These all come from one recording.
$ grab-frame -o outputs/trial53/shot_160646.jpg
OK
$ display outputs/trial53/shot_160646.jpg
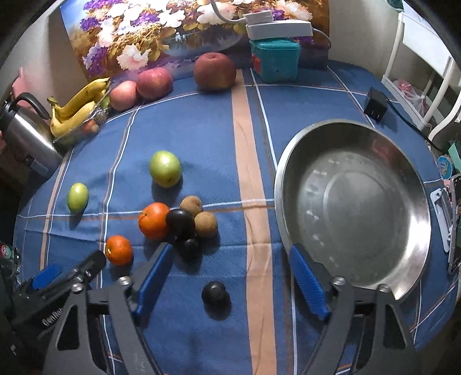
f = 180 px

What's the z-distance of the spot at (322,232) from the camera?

16.7 centimetres

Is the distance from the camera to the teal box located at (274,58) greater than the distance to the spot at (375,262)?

yes

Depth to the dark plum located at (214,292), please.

14.4 centimetres

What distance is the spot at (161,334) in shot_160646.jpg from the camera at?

14.3 centimetres

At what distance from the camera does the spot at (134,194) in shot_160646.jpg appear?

21.6 centimetres

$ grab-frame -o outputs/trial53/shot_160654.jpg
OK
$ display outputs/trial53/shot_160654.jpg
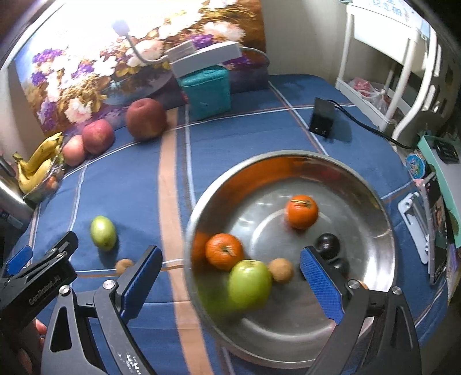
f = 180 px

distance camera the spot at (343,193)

19.1 centimetres

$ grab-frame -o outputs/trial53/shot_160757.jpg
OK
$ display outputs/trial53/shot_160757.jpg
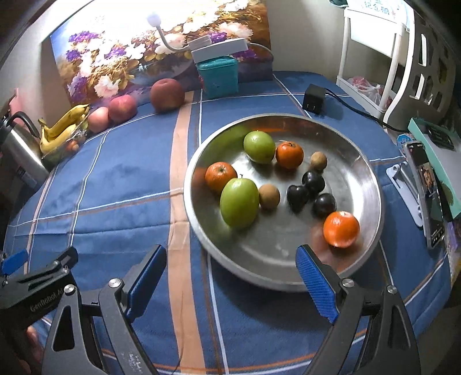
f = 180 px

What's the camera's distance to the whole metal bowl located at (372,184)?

16.4 centimetres

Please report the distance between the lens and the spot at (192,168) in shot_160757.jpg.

19.6 centimetres

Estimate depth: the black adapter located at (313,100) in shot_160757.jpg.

26.4 centimetres

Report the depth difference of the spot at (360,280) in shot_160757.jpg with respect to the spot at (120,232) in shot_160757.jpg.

-6.1 centimetres

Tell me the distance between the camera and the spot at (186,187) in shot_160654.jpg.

22.3 centimetres

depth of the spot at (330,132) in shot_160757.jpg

21.2 centimetres

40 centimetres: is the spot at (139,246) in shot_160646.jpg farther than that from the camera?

no

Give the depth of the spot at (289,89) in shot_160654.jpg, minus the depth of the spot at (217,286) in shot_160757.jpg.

17.7 centimetres

